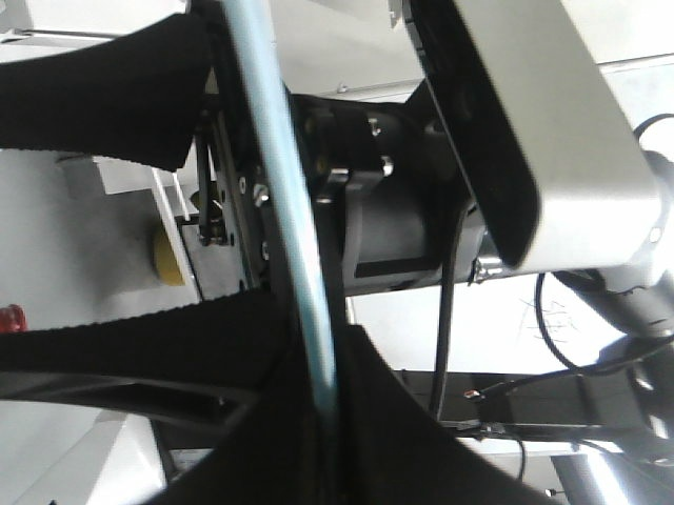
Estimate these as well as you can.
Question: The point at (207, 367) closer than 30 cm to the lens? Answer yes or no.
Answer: yes

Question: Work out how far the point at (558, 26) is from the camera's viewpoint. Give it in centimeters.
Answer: I'd estimate 10.7 cm.

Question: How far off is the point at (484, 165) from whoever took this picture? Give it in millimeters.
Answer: I'd say 118 mm.

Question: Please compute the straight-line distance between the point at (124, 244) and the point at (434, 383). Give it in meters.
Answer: Estimated: 1.448 m.

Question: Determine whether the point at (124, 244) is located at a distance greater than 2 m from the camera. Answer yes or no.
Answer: no

